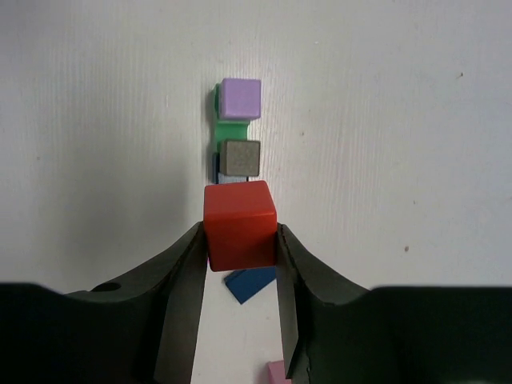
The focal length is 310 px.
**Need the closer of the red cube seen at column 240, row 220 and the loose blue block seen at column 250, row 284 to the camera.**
the red cube

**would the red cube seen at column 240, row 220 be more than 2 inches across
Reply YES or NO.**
NO

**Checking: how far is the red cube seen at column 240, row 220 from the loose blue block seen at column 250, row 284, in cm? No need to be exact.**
20 centimeters

